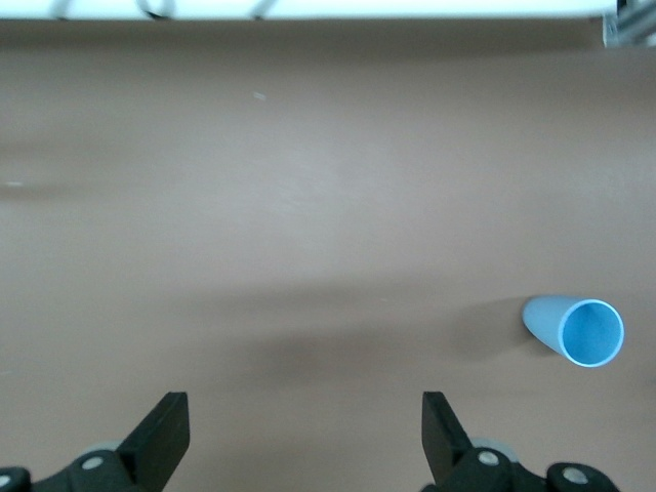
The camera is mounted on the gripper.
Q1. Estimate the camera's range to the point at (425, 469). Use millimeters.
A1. 563 millimeters

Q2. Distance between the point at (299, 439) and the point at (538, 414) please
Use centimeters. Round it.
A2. 34 centimeters

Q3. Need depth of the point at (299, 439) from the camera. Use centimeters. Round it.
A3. 55 centimeters

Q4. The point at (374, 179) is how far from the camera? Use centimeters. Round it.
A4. 53 centimeters

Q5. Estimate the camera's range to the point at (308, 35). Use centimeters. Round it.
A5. 51 centimeters

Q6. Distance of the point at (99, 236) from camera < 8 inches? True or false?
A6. false

